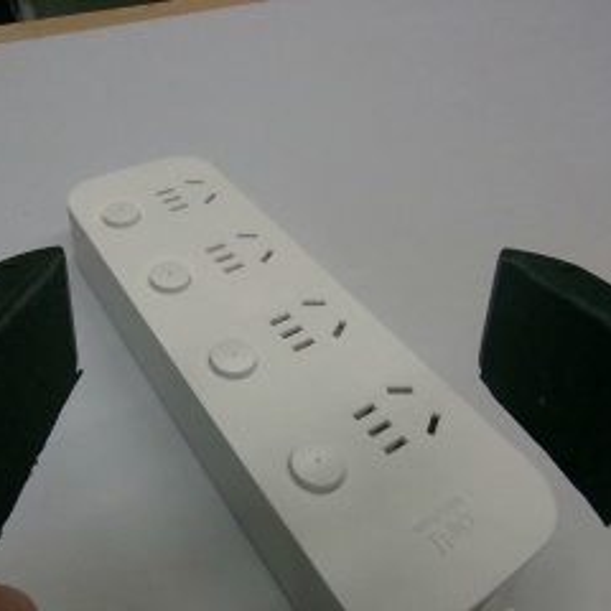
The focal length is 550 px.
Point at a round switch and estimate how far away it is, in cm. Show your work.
Position in the image: (316, 464)
Endpoints: (291, 468), (344, 468)
Size in pixels = 344 − 291 = 53 px
Physical size ≈ 1.4 cm
Distance = focal length × physical size ÷ size in pixels = 550 × 1.4 ÷ 53 = 14.5 cm
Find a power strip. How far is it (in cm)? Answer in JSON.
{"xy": [390, 502], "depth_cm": 14.0}
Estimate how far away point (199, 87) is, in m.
0.379
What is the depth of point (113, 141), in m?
0.325
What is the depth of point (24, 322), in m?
0.085
